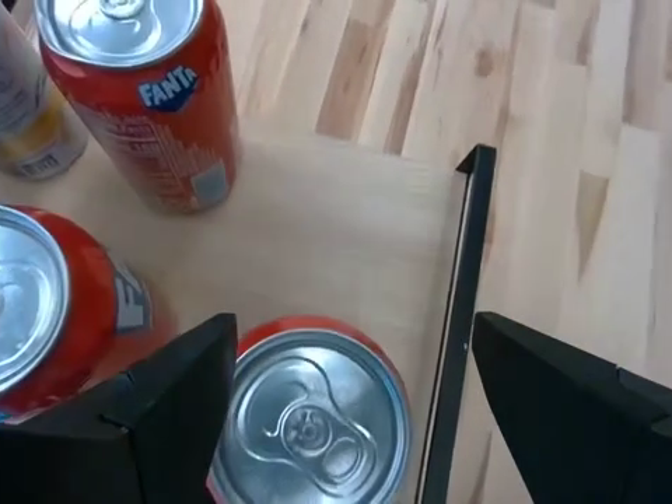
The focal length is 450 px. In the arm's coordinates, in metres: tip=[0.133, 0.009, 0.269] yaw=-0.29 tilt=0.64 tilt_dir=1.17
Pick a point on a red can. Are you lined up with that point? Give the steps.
Red can: at (14, 314)
Going straight down, the gripper lands at: (348, 342)
Error right in the image ≈ -0.091 m
Error up in the image ≈ 0.007 m
Image right, in the arm's axes = (cos(yaw), sin(yaw)) = (cos(-0.29), sin(-0.29)) = (0.958, -0.286)
Image up, in the arm's axes = (-sin(yaw), cos(yaw)) = (0.286, 0.958)
Move = error right × image right + error up × image up = -0.091 × (0.958, -0.286) + 0.007 × (0.286, 0.958) = (-0.085, 0.033) m
Goal = tip + move = (0.133, 0.009) + (-0.085, 0.033) = (0.048, 0.042) m
Length of the move = √((-0.085)² + 0.033²) = 0.091 m
Lined up (within 0.02 m)? 0.091 ≥ 0.02, so no
